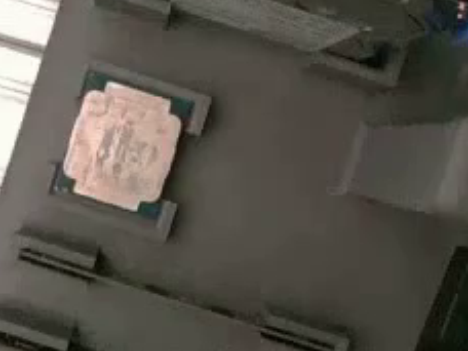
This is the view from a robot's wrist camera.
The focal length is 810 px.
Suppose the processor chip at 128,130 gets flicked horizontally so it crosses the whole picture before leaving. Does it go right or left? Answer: Right
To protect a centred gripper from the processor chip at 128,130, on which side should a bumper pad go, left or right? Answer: Left
